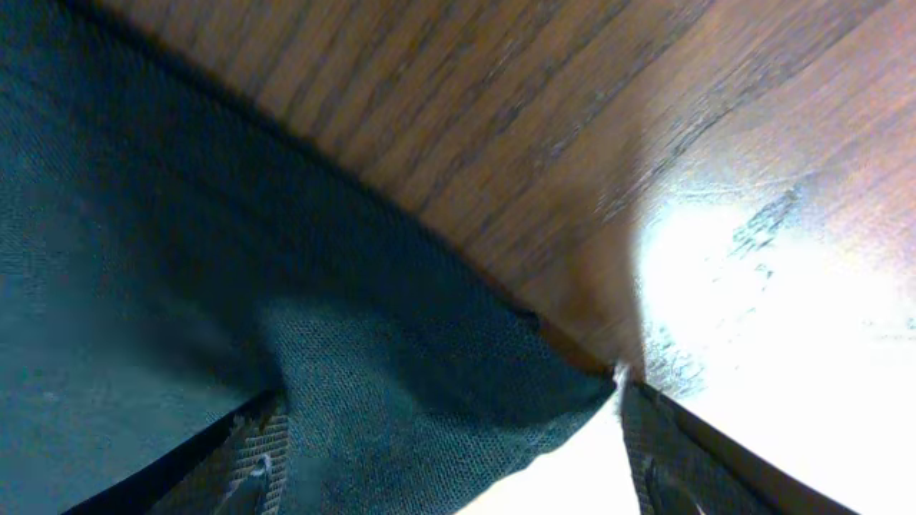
Q: What's the hand-relative offset to the cloth at (428, 386) in inches?
A: 0.2in left, 0.3in up, 0.1in forward
